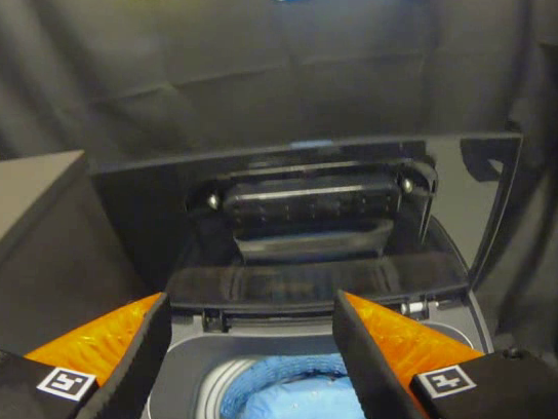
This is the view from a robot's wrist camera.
<question>Distance of point <367, 160> from the lens? Roughly is fine. Reply in plain English.</question>
<answer>Depth: 24 centimetres.</answer>
<question>Where along the depth axis is point <267, 65>, counting from the camera? Roughly is fine. Reply in plain English.</question>
<answer>Close to 72 centimetres.</answer>
<question>Could you estimate how much farther point <474, 96> is from the camera than point <427, 357>? Roughly is fine. Reply in plain English.</question>
<answer>61 centimetres behind.</answer>
<question>Would you say point <187, 326> is behind point <217, 234>, depth-wise, from the camera's view? Return a boolean.</question>
<answer>True</answer>
